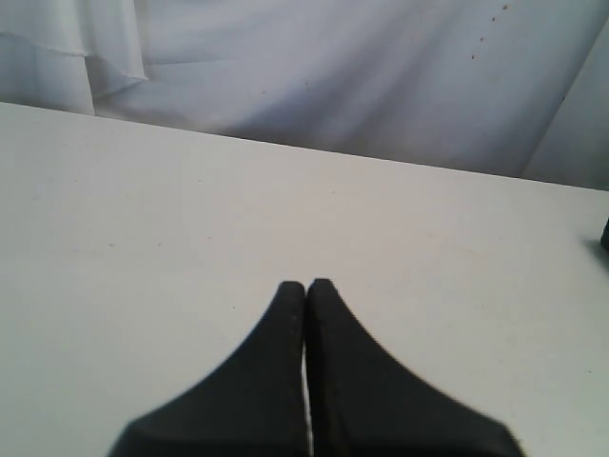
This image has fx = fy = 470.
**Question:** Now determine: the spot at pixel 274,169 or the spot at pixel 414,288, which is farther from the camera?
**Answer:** spot at pixel 274,169

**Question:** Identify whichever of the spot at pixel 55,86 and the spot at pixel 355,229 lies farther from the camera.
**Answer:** spot at pixel 55,86

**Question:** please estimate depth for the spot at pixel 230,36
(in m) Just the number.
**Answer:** 0.790

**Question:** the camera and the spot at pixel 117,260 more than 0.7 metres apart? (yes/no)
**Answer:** No.

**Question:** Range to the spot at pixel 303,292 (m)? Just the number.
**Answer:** 0.109

